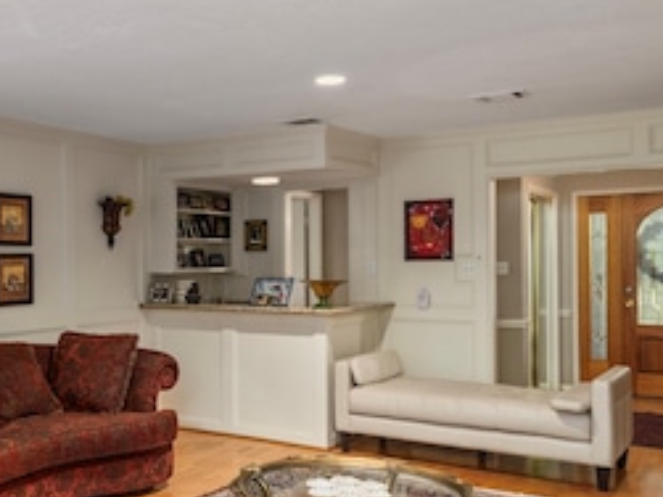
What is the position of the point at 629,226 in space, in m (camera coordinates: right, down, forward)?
(2.78, -0.20, 8.78)

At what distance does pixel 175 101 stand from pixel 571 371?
5.40 m

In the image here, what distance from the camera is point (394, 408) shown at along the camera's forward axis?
17.7 ft

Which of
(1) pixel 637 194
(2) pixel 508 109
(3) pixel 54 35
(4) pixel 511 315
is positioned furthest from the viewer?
(1) pixel 637 194

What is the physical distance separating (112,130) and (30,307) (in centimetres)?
139

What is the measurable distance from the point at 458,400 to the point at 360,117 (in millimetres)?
1879

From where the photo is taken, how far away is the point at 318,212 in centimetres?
726

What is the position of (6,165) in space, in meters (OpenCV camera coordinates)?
(-2.10, -0.55, 4.94)

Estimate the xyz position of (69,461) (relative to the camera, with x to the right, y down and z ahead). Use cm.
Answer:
(-132, 108, 389)

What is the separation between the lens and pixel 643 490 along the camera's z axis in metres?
4.96

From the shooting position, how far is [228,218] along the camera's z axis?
23.4 ft

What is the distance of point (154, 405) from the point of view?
4594 millimetres

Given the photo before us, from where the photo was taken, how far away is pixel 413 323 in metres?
6.40

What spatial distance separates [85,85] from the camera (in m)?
4.10

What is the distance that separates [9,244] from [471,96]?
9.63ft

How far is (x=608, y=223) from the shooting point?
8.84 metres

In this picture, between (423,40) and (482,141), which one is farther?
(482,141)

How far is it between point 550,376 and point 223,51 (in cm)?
543

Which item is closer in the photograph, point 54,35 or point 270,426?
point 54,35

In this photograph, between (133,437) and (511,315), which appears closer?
(133,437)

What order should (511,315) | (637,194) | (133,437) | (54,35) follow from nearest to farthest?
1. (54,35)
2. (133,437)
3. (511,315)
4. (637,194)

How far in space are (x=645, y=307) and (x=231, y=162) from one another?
15.7 feet

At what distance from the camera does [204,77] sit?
407 cm
